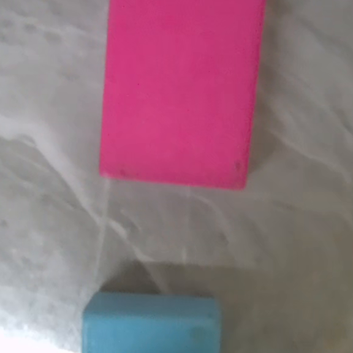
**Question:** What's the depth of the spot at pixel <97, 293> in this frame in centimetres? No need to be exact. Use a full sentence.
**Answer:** The camera sees the spot at pixel <97, 293> at a depth of 9 centimeters.

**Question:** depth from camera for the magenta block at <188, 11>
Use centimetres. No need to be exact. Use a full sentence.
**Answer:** The camera sees the magenta block at <188, 11> at a depth of 8 centimeters.

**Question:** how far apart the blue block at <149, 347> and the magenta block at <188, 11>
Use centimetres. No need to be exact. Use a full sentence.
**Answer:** Measured in 3D, the distance from the blue block at <149, 347> to the magenta block at <188, 11> is 6 centimeters.

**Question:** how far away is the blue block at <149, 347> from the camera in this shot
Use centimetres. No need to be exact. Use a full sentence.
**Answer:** The photo places the blue block at <149, 347> at a depth of 8 centimeters.

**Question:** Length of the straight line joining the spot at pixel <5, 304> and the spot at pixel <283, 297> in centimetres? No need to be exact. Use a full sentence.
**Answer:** In the real scene, the spot at pixel <5, 304> and the spot at pixel <283, 297> are separated by 7 centimeters, point to point.

